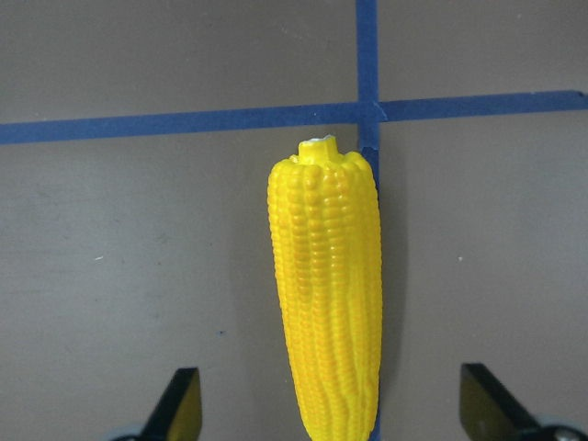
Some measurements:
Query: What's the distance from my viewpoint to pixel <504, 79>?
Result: About 20.5 cm
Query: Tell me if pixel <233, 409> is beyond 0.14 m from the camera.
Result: Yes
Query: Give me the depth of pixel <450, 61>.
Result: About 20.3 cm
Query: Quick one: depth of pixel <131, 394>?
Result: About 24.8 cm
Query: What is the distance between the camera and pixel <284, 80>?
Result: About 20.5 cm
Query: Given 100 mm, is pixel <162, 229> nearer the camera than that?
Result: No
